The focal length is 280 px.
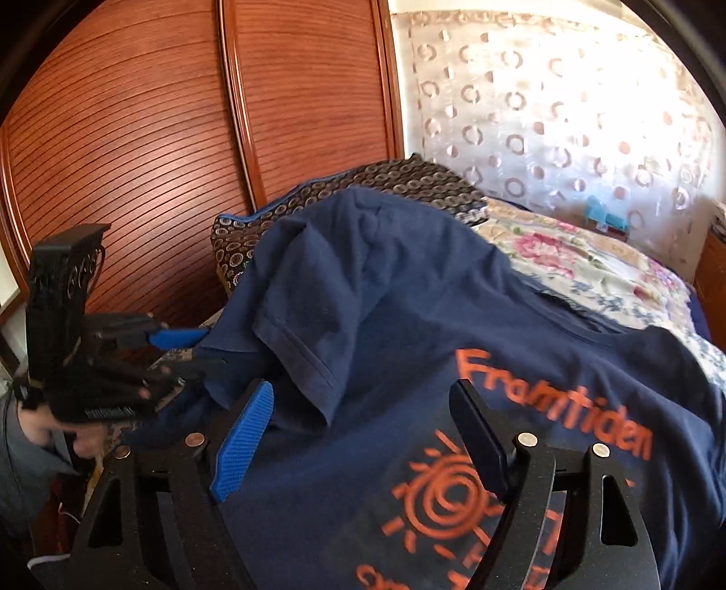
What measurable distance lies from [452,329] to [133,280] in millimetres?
750

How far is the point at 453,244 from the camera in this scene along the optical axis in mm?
293

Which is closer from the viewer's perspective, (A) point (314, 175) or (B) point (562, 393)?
(B) point (562, 393)

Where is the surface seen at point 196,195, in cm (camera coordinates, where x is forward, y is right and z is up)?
(62.6, -45.0, 31.1)

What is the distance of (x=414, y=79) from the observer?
1.604 m

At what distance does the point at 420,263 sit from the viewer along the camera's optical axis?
0.277 meters

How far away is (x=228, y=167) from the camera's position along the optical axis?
2.181ft

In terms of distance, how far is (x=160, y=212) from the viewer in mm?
562

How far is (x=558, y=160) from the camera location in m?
1.327

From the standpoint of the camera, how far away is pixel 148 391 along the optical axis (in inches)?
5.66

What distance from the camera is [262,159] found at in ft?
2.295

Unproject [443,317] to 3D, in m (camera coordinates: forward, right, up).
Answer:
(0.260, 0.076, -0.007)

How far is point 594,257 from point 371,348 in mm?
1064

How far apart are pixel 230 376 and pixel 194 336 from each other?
5.5 centimetres

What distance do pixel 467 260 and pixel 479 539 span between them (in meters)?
0.266

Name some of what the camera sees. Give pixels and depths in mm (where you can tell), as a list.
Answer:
- navy T-shirt (409, 345): 240 mm
- curtain (567, 113): 1082 mm
- wardrobe (136, 136)
- bed (590, 263): 770 mm

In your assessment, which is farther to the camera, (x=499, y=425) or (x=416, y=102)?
(x=416, y=102)

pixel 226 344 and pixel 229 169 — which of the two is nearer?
pixel 226 344
